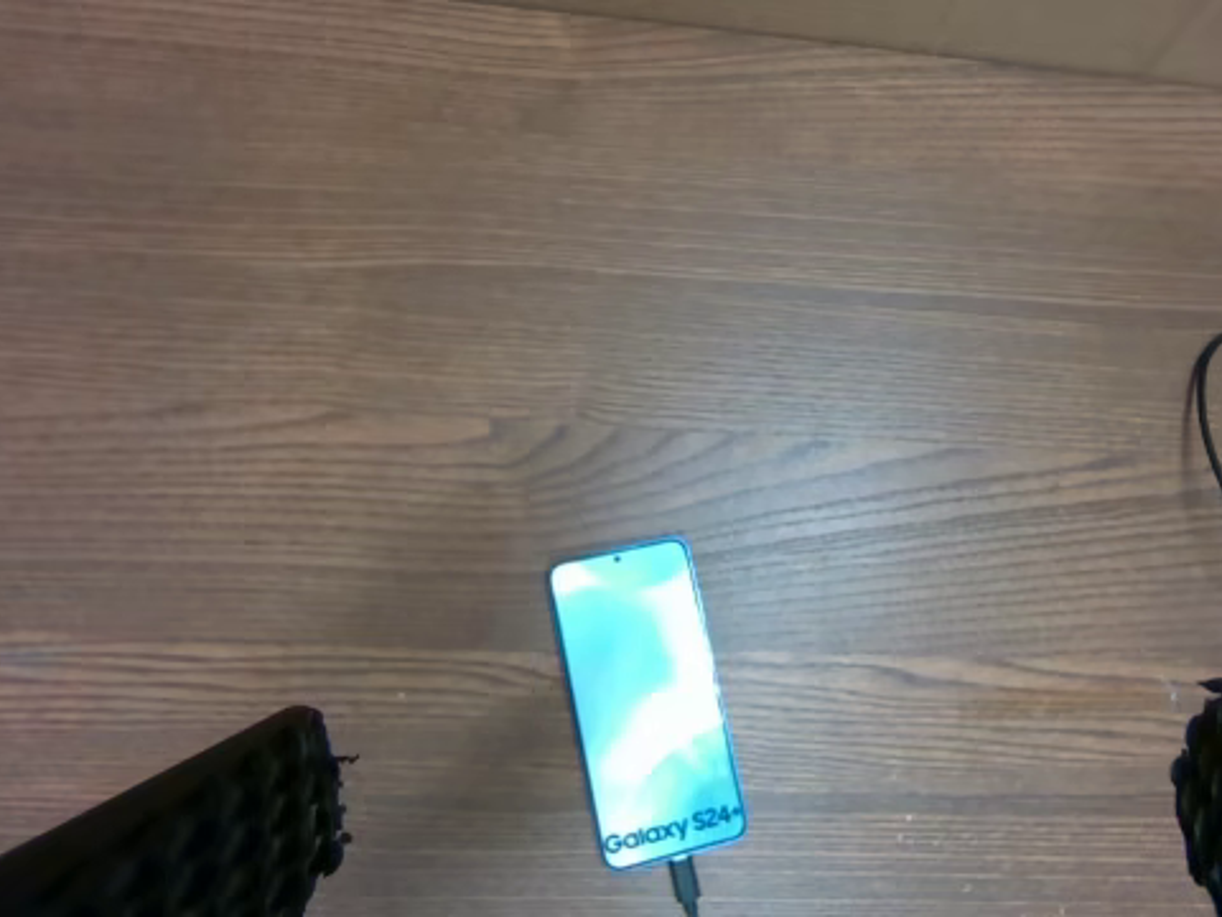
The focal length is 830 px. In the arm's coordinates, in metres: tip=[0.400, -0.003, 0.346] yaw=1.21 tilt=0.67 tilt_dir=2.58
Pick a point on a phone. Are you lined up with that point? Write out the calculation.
Phone: pixel (627, 612)
Going straight down, the gripper lands at: (629, 651)
Error right in the image ~ -0.001 m
Error up in the image ~ 0.020 m
Image right, in the arm's axes = (cos(yaw), sin(yaw)) = (cos(1.21), sin(1.21)) = (0.353, 0.936)
Image up, in the arm's axes = (-sin(yaw), cos(yaw)) = (-0.936, 0.353)
Move = error right * image right + error up * image up = -0.001 * (0.353, 0.936) + 0.020 * (-0.936, 0.353) = (-0.019, 0.006) m
Target = tip + move = (0.400, -0.003) + (-0.019, 0.006) = (0.381, 0.003) m
Length of the move = sqrt((-0.019)**2 + 0.006**2) = 0.01992 m
Lined up (within 0.02 m)? 0.01992 < 0.02, so yes
